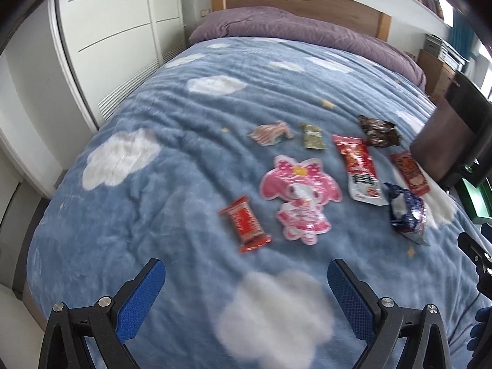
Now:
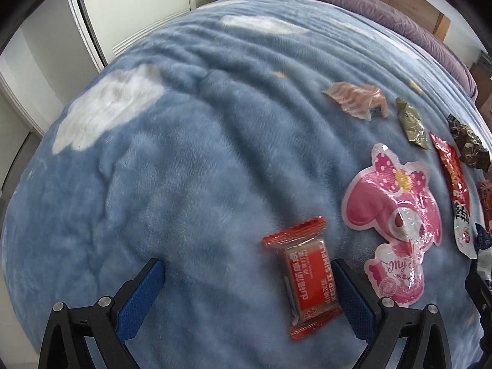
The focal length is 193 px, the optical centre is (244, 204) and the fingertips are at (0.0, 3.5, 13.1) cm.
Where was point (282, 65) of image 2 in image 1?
[226, 122]
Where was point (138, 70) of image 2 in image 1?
[138, 133]
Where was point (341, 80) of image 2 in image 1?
[261, 123]
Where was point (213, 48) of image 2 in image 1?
[184, 115]
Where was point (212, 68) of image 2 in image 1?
[186, 130]
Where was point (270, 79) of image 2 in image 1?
[219, 134]
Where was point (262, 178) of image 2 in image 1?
[218, 185]
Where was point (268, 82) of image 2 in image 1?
[218, 136]
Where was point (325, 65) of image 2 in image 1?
[253, 114]
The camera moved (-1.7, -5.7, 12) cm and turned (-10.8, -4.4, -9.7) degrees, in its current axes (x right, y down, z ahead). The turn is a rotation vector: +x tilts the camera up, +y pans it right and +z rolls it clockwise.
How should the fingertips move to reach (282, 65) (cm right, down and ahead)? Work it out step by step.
In image 1: (226, 122)
Lens distortion: too large to triangulate
Depth ≈ 14.8 cm
Right of the camera ≈ 3.7 cm
Down from the camera ≈ -13.5 cm
From the fingertips = (right, down, depth) − fingertips = (3.7, -13.5, 14.8) − (0.0, 3.5, 13.1) = (3.7, -17.0, 1.7) cm
Between the fingers? no
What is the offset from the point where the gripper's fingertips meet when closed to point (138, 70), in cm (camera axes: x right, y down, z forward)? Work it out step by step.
In image 1: (138, 133)
Lens distortion: too large to triangulate
Depth ≈ 17.3 cm
Right of the camera ≈ -13.5 cm
Down from the camera ≈ -17.1 cm
From the fingertips = (right, down, depth) − fingertips = (-13.5, -17.1, 17.3) − (0.0, 3.5, 13.1) = (-13.5, -20.6, 4.2) cm
Between the fingers? no
